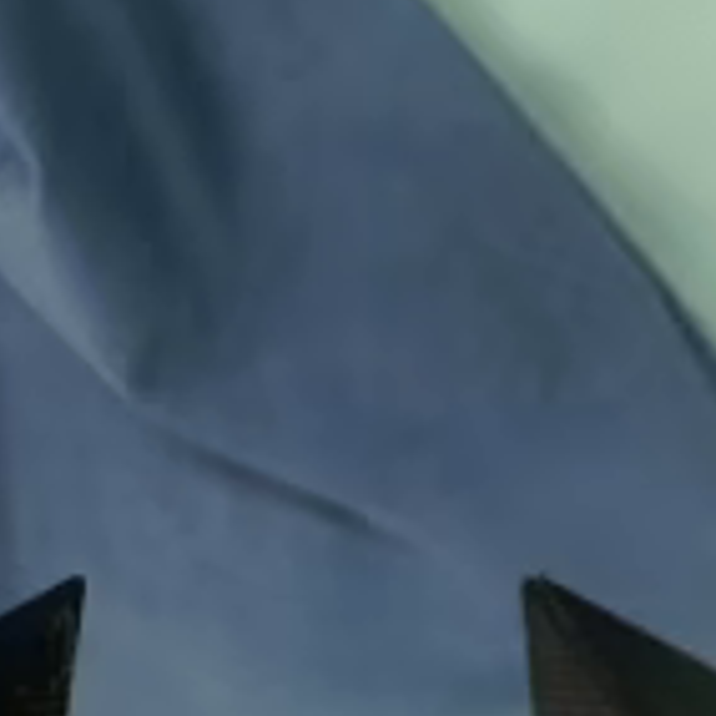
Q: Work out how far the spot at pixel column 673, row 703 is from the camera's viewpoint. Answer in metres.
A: Its depth is about 0.145 m.
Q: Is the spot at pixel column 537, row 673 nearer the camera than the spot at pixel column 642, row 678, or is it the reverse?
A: I'd say the spot at pixel column 642, row 678.
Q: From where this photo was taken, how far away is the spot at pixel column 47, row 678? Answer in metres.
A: The depth is 0.169 m.
